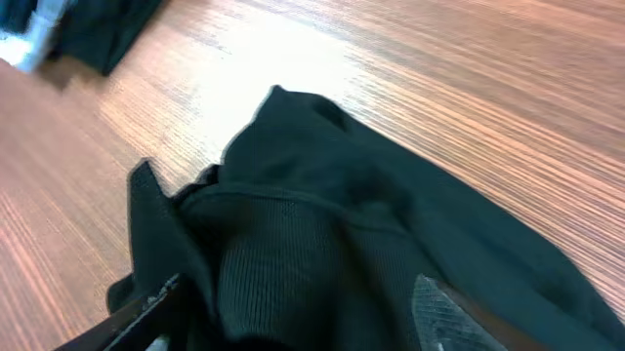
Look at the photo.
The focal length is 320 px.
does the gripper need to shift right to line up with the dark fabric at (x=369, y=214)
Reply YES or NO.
YES

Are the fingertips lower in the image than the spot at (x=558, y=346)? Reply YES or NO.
NO.

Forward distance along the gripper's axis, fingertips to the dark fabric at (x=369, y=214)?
Looks like 2.9 inches.

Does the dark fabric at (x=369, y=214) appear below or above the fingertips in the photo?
The dark fabric at (x=369, y=214) appears above the fingertips in the photo.

